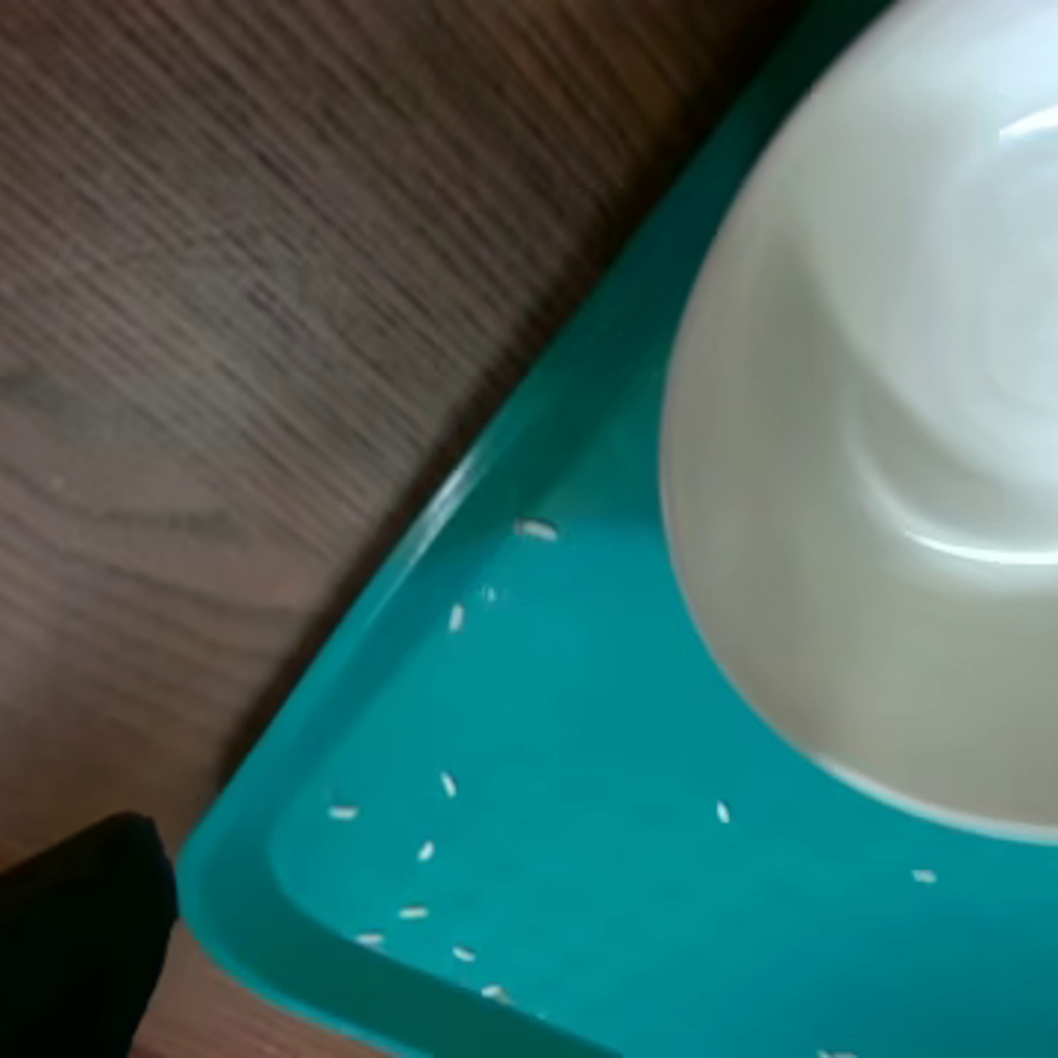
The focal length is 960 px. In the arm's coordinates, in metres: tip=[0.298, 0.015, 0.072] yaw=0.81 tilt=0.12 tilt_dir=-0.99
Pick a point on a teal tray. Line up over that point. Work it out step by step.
Teal tray: pixel (686, 897)
Going straight down, the gripper lands at: (634, 487)
Offset right in the image ≈ 0.013 m
Offset up in the image ≈ -0.109 m
Image right, in the arm's axes = (cos(yaw), sin(yaw)) = (cos(0.81), sin(0.81)) = (0.689, 0.724)
Image up, in the arm's axes = (-sin(yaw), cos(yaw)) = (-0.724, 0.689)
Move = offset right × image right + offset up × image up = 0.013 × (0.689, 0.724) + (-0.109) × (-0.724, 0.689) = (0.088, -0.066) m
New position = tip + move = (0.298, 0.015) + (0.088, -0.066) = (0.386, -0.051) m
Length of the move = √(0.088² + (-0.066)²) = 0.110 m
Lined up before the move (within 0.02 m)? 0.110 ≥ 0.02, so no
